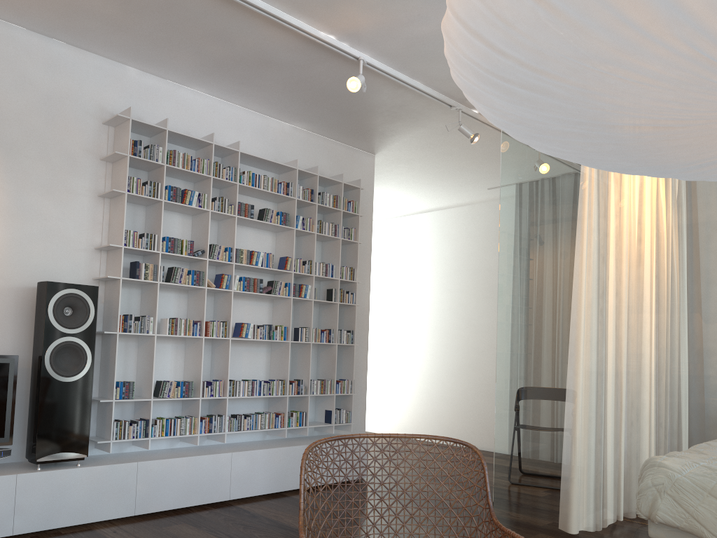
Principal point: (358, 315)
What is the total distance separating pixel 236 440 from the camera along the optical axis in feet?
14.7

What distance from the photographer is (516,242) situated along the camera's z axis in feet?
9.43

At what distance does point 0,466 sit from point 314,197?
277cm

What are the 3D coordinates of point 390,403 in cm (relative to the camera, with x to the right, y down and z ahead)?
(40, 111, 777)

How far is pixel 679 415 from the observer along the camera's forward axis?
232 centimetres

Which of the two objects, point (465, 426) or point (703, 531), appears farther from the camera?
point (465, 426)

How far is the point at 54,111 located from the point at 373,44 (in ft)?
6.27

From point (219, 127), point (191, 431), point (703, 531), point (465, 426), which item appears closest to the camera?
point (703, 531)

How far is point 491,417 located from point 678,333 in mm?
4495

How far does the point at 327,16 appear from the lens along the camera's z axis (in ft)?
10.8

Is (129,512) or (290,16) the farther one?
(129,512)

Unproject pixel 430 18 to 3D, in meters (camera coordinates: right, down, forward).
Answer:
(0.38, -1.57, 3.28)

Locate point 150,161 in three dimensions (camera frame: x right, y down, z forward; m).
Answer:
(-1.29, -0.95, 3.82)

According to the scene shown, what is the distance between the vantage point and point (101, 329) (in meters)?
3.81

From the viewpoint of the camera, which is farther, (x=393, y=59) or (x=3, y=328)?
(x=393, y=59)

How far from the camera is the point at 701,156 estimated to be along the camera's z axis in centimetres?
131

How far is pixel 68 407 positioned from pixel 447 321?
4687 mm

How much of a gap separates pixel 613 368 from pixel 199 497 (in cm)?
261

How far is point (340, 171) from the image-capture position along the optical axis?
17.3 ft

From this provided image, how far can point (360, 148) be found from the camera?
17.7 ft

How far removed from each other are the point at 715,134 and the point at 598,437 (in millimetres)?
1613

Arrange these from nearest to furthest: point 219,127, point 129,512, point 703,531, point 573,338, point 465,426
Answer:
1. point 703,531
2. point 573,338
3. point 129,512
4. point 219,127
5. point 465,426

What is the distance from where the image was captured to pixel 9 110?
3478 mm
